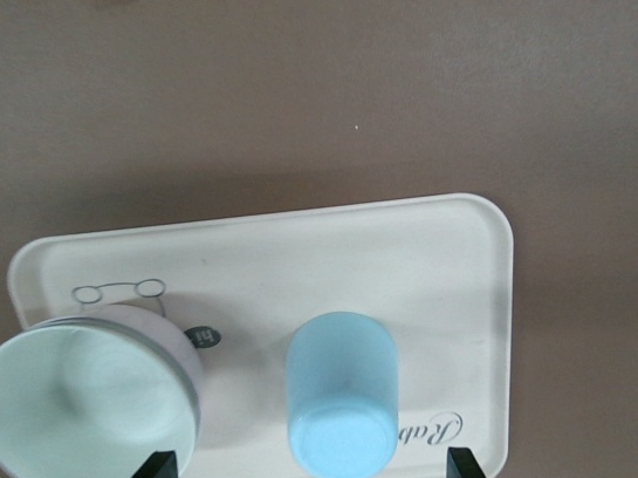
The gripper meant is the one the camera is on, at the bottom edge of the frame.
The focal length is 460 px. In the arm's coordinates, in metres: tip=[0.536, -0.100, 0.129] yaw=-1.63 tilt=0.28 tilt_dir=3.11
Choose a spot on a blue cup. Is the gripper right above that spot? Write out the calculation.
Blue cup: at (343, 377)
Where the gripper would land: (324, 307)
Offset right in the image ≈ 0.012 m
Offset up in the image ≈ -0.008 m
Image right, in the arm's axes = (cos(yaw), sin(yaw)) = (cos(-1.63), sin(-1.63)) = (-0.059, -0.998)
Image up, in the arm's axes = (-sin(yaw), cos(yaw)) = (0.998, -0.059)
Move = offset right · image right + offset up · image up = 0.012 · (-0.059, -0.998) + (-0.008) · (0.998, -0.059) = (-0.009, -0.012) m
Goal = tip + move = (0.536, -0.100) + (-0.009, -0.012) = (0.527, -0.112) m
Distance to move = √((-0.009)² + (-0.012)²) = 0.015 m
Lined up (within 0.02 m)? 0.015 < 0.02, so yes
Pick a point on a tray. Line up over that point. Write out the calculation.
Tray: at (422, 264)
Where the gripper would land: (324, 307)
Offset right in the image ≈ 0.061 m
Offset up in the image ≈ 0.028 m
Image right, in the arm's axes = (cos(yaw), sin(yaw)) = (cos(-1.63), sin(-1.63)) = (-0.059, -0.998)
Image up, in the arm's axes = (-sin(yaw), cos(yaw)) = (0.998, -0.059)
Move = offset right · image right + offset up · image up = 0.061 · (-0.059, -0.998) + 0.028 · (0.998, -0.059) = (0.024, -0.063) m
Goal = tip + move = (0.536, -0.100) + (0.024, -0.063) = (0.560, -0.163) m
Distance to move = √(0.024² + (-0.063)²) = 0.067 m
Lined up before the move (within 0.02 m)? 0.067 ≥ 0.02, so no
